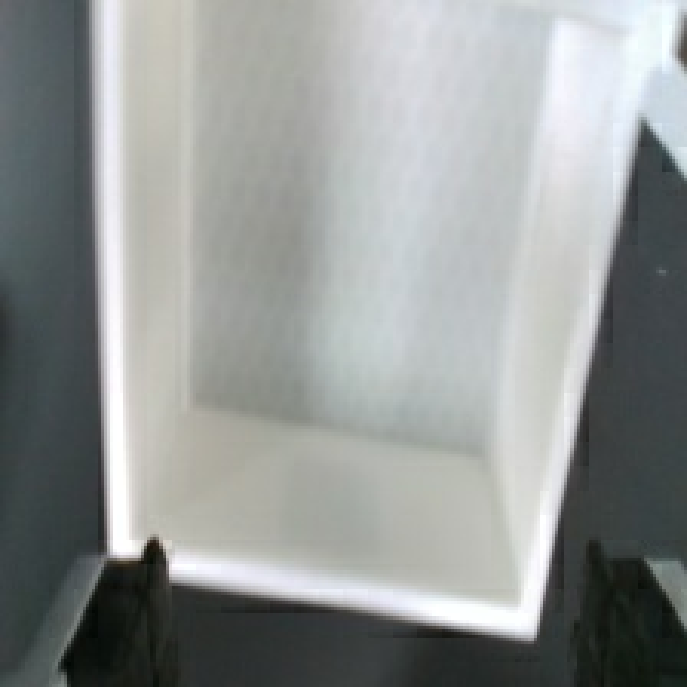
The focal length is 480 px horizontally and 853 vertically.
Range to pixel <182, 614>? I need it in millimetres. Estimated at 185 millimetres.
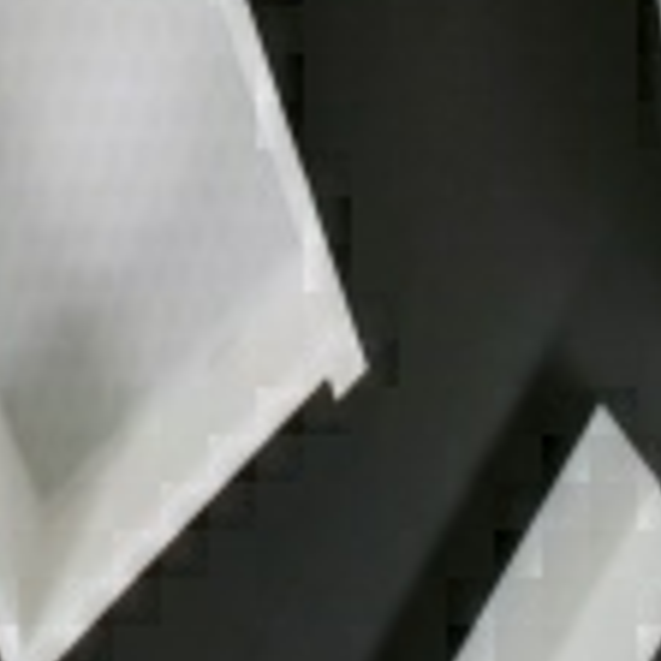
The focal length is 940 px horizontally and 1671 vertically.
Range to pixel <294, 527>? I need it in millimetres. Estimated at 253 millimetres.
